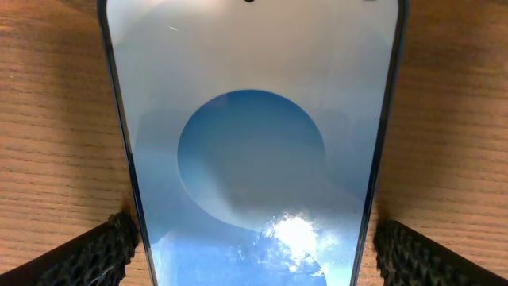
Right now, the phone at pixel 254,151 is 4cm from the gripper tips.
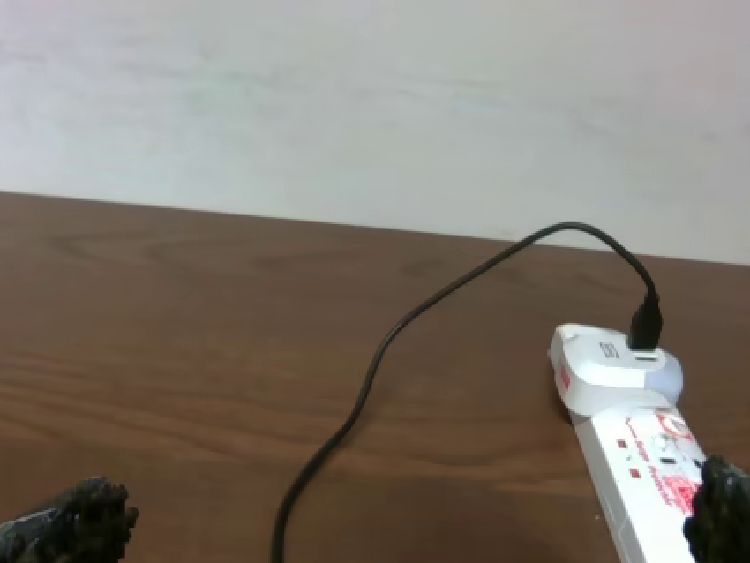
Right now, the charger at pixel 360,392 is 28cm from the gripper tips.
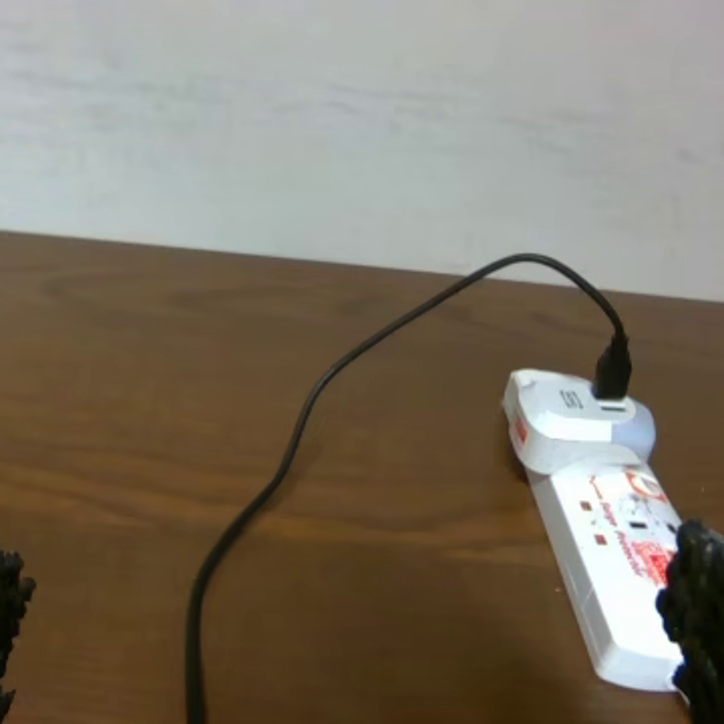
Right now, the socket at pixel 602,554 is 24cm from the gripper tips.
